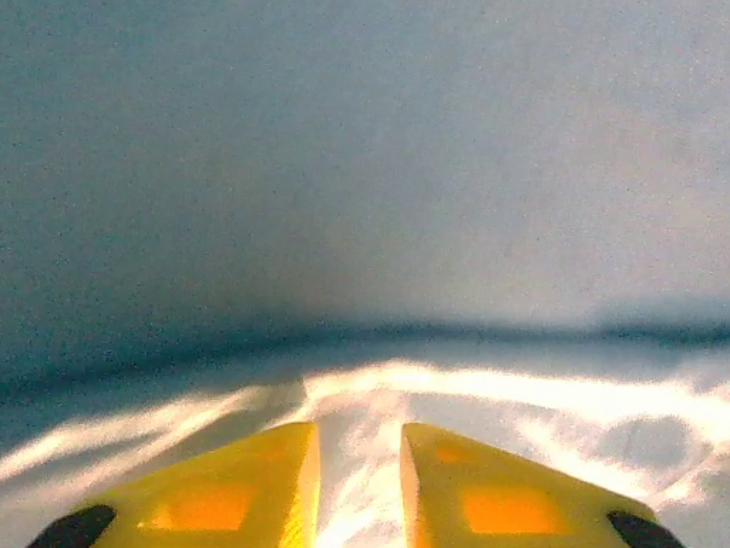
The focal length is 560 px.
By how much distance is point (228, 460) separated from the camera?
0.250 ft

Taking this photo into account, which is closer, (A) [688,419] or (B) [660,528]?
(B) [660,528]

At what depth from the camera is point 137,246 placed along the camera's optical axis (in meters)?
0.07

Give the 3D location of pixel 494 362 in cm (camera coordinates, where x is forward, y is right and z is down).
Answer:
(11.6, 2.7, 1.8)

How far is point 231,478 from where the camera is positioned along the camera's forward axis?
0.07 m

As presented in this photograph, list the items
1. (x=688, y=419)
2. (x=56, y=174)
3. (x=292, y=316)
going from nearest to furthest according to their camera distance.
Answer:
(x=56, y=174), (x=292, y=316), (x=688, y=419)

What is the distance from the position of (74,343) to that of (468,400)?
78mm

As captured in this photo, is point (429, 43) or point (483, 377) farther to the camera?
point (483, 377)

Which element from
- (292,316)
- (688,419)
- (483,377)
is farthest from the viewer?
(688,419)

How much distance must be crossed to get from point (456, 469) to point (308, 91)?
0.172 feet

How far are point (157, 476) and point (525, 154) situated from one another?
7.1 centimetres

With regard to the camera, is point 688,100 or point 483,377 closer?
point 688,100

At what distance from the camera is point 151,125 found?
63 mm

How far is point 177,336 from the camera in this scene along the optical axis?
3.23 inches

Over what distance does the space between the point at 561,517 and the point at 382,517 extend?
0.243 ft

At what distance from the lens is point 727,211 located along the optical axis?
0.12 meters

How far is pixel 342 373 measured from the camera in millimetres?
100

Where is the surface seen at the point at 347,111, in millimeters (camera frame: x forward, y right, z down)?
(71, -2, -21)

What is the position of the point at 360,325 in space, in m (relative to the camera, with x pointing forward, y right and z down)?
(0.096, -0.001, 0.009)

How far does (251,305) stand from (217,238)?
0.01 m

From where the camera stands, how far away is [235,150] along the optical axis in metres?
0.07

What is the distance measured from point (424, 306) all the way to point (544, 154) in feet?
0.11

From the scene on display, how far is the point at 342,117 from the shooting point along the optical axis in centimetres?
7.2
